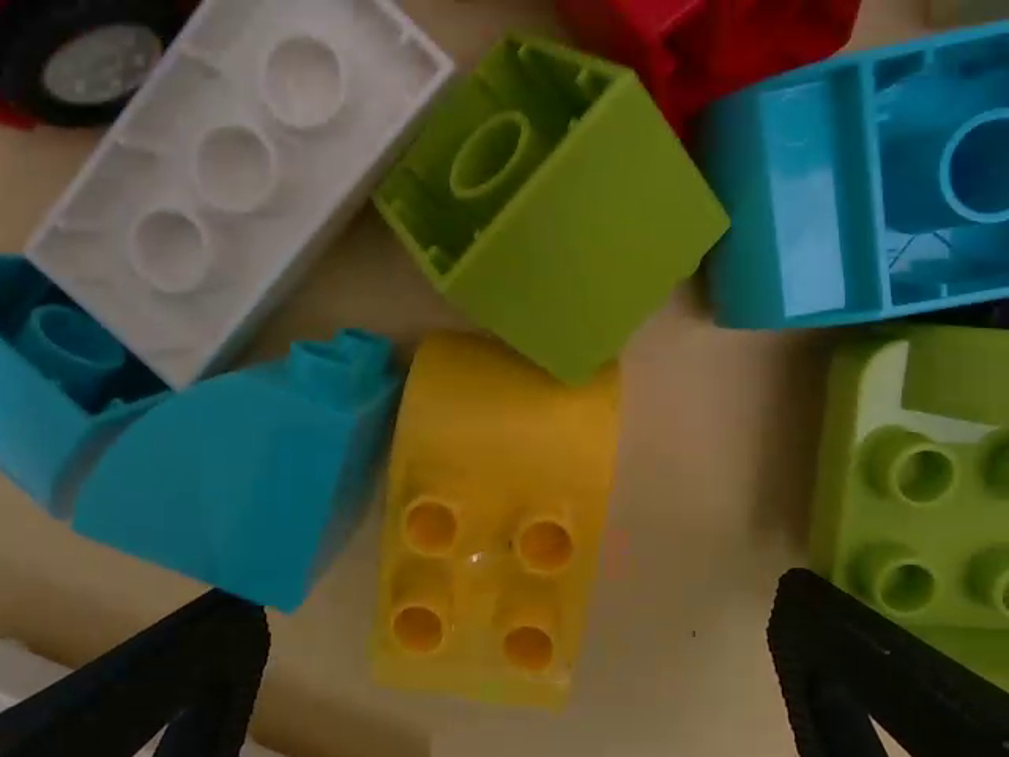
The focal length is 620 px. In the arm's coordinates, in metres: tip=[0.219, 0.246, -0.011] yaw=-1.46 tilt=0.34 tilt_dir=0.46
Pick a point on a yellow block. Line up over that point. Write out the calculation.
Yellow block: pixel (494, 505)
Spot straight below the gripper: (521, 607)
Error right in the image ≈ -0.003 m
Error up in the image ≈ 0.017 m
Image right, in the arm's axes = (cos(yaw), sin(yaw)) = (cos(-1.46), sin(-1.46)) = (0.111, -0.994)
Image up, in the arm's axes = (-sin(yaw), cos(yaw)) = (0.994, 0.111)
Move = error right × image right + error up × image up = -0.003 × (0.111, -0.994) + 0.017 × (0.994, 0.111) = (0.017, 0.005) m
Goal = tip + move = (0.219, 0.246) + (0.017, 0.005) = (0.236, 0.251) m
Distance to move = √(0.017² + 0.005²) = 0.018 m
Lined up already (within 0.02 m)? 0.018 < 0.02, so yes
